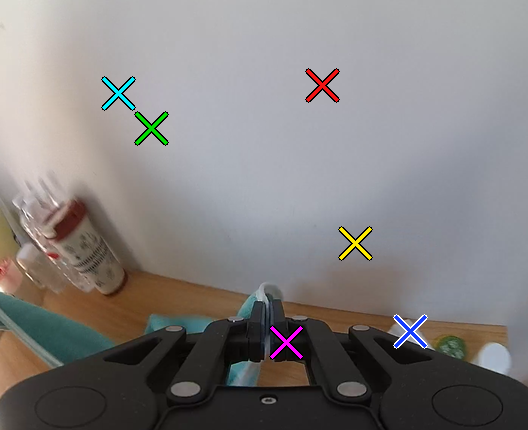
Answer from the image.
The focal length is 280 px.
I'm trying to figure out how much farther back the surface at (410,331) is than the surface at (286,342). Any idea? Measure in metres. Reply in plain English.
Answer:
The surface at (410,331) is farther by 0.203 m.
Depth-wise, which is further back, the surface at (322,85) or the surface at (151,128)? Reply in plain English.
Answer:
I'd go with the surface at (151,128).
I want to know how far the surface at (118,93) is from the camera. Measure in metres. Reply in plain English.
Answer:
It's roughly 0.271 m from the lens.
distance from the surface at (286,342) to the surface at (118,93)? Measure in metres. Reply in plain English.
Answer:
Best guess: 0.311 m.
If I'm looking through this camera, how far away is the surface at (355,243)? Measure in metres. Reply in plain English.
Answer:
Maybe 0.312 m.
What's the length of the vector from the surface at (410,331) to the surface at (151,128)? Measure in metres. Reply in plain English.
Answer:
About 0.391 m.
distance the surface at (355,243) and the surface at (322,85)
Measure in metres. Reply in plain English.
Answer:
Approximately 0.181 m.
